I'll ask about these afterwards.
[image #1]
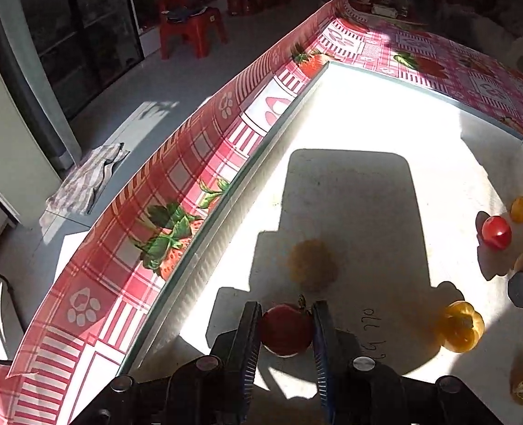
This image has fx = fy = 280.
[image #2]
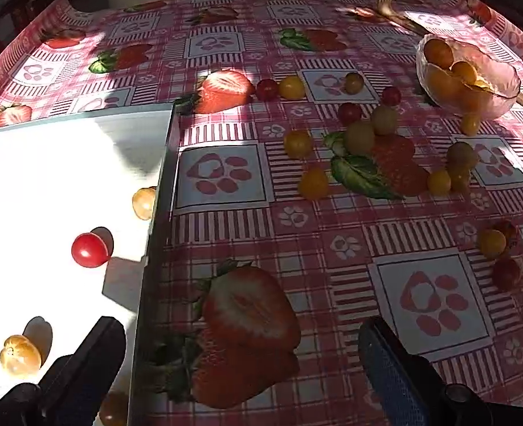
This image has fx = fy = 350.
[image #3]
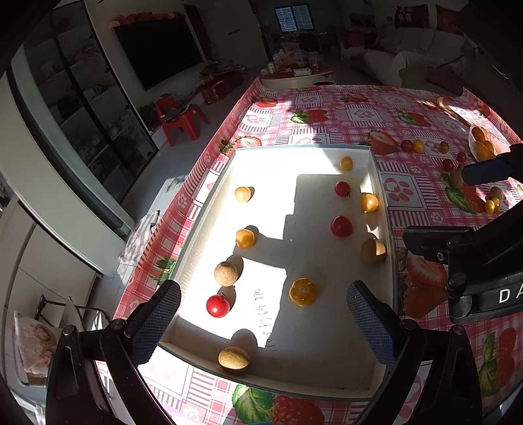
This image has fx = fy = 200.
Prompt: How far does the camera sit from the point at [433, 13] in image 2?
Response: 0.533 m.

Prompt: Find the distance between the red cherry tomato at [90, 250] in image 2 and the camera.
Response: 0.195 m.

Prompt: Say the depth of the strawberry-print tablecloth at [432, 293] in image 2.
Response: 0.198 m.

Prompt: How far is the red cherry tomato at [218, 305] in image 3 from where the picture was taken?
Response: 0.172 m.

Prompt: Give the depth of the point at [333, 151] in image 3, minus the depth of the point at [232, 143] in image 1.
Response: 0.072 m.

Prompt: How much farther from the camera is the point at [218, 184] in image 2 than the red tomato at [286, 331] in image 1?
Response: 0.147 m.

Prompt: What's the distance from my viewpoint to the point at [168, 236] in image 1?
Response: 0.149 m.

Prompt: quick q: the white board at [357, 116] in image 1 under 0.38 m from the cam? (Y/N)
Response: Y.

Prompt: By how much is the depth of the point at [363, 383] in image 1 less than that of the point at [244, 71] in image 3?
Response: 3.100 m.

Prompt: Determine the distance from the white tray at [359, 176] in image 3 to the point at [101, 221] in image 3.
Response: 1.344 m.

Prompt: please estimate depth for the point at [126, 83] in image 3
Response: 1.400 m.

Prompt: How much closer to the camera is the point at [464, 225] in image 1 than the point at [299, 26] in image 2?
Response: 0.298 m.

